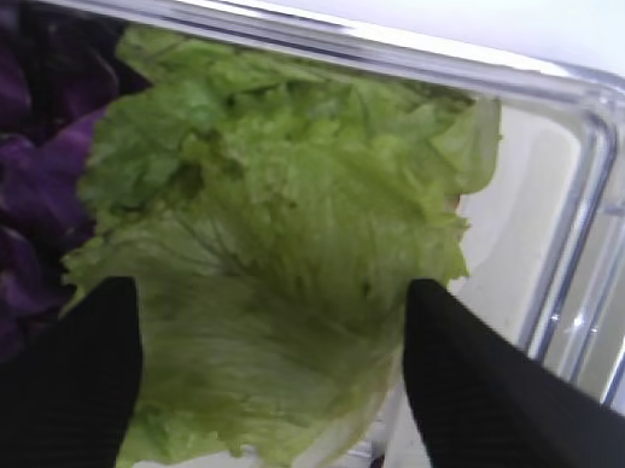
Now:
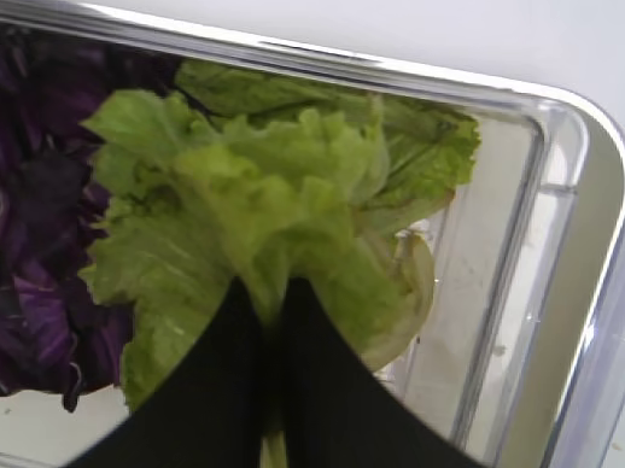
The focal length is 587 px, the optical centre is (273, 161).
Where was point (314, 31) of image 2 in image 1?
out of view
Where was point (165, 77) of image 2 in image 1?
[103, 48]
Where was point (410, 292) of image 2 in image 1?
hidden
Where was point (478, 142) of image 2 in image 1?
[499, 138]
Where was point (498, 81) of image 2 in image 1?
[521, 61]
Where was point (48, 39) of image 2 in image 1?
out of view
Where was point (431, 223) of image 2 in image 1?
hidden
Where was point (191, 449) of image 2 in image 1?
on the gripper
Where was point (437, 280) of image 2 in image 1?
hidden
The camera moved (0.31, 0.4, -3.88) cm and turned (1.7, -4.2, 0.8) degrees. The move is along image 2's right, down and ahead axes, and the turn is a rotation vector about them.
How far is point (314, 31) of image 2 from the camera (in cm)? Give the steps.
Match in image 1: out of view, so can't triangulate
Estimated depth ≈ 18.7 cm
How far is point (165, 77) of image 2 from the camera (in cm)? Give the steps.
Match in image 1: (103, 48)
Lens distortion: small
Corrected for the turn = (103, 48) rotated by (-1.7, 4.2, -0.8) degrees = (148, 70)
Disparity in x = 148 − 165 = -17 px
Pixels from centre = 148 − 273 = -125 px
Depth = (focal length × move right − pixels from centre × move ahead) ÷ disparity = (587 × 0.31 − (-125) × (-3.88)) ÷ (-17) = (181.97 − 485) ÷ (-17) = -303.03 ÷ (-17) = 17.8 cm
